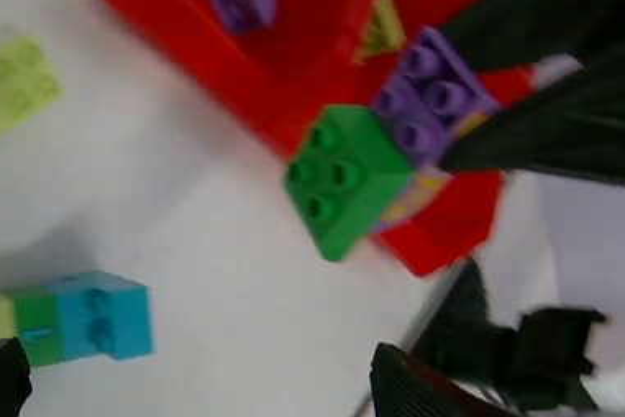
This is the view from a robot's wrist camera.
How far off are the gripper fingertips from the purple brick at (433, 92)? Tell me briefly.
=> The purple brick at (433, 92) is 0.10 m away.
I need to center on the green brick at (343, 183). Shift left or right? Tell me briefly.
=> Right, no doubt.
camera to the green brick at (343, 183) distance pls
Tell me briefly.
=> Depth: 0.19 m.
